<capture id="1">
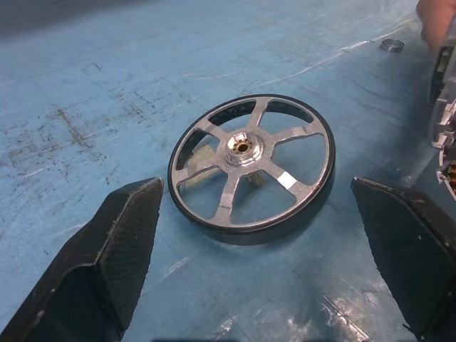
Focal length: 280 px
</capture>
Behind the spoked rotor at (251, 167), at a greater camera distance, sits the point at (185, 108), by 8.0cm.
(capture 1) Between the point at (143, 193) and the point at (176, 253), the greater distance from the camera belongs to the point at (176, 253).
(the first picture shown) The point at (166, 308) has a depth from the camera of 11.6cm.
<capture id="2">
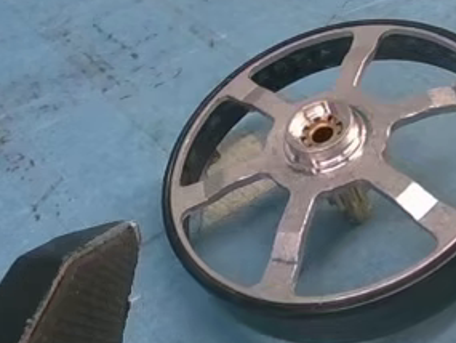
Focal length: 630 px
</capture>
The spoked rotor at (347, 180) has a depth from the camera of 13.1cm.
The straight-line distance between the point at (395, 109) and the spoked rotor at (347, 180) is 2.1cm.
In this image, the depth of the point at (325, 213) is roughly 16.1cm.
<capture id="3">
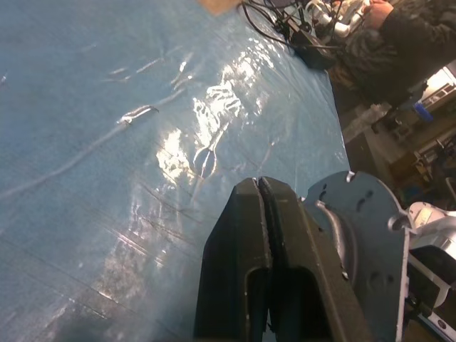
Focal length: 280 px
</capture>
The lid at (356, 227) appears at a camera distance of 11.9cm.
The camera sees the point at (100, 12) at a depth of 28.1cm.
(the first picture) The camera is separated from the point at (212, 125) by 15.5cm.
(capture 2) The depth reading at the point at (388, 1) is 23.3cm.
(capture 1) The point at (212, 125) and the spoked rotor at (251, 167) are 4.0cm apart.
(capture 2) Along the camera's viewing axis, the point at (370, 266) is 14.8cm out.
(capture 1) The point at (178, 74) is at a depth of 24.3cm.
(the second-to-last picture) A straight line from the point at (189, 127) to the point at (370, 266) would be 5.9cm long.
